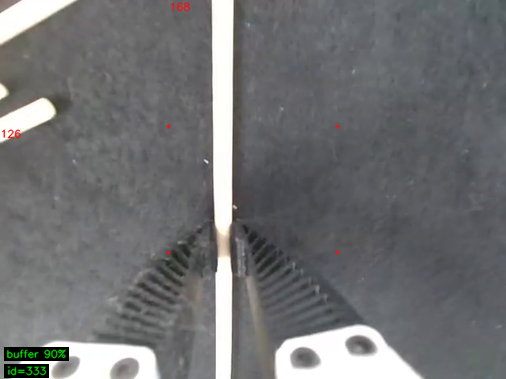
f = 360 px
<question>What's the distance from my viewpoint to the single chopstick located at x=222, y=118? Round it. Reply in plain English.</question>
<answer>11 cm, roughly.</answer>
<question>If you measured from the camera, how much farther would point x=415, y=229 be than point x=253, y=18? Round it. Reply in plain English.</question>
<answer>2 cm, approximately.</answer>
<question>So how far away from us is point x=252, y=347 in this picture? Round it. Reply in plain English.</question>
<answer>The depth is 14 cm.</answer>
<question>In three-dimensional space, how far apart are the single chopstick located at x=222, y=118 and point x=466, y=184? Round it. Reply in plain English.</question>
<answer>It's about 8 cm.</answer>
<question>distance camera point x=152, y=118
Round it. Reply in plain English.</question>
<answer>I'd say 11 cm.</answer>
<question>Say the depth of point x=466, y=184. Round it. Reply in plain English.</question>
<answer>Approximately 12 cm.</answer>
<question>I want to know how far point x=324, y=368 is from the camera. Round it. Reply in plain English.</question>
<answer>Depth: 7 cm.</answer>
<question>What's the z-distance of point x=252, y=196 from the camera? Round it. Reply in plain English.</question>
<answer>Its depth is about 12 cm.</answer>
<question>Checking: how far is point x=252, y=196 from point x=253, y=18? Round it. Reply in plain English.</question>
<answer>It's about 6 cm.</answer>
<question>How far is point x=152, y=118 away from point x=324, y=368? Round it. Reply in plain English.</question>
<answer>Roughly 8 cm.</answer>
